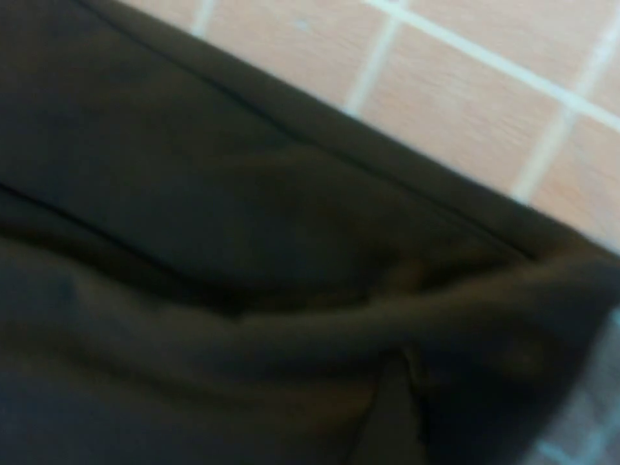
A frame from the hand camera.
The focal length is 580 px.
**Question:** distance camera the spot at (19, 107)
**Answer:** 0.175 m

**Question:** distance camera the spot at (502, 128)
**Answer:** 0.145 m

**Question:** distance camera the spot at (549, 137)
**Answer:** 0.142 m

**Question:** distance camera the spot at (473, 396)
**Answer:** 0.147 m

**Question:** distance camera the spot at (238, 201)
**Answer:** 0.162 m

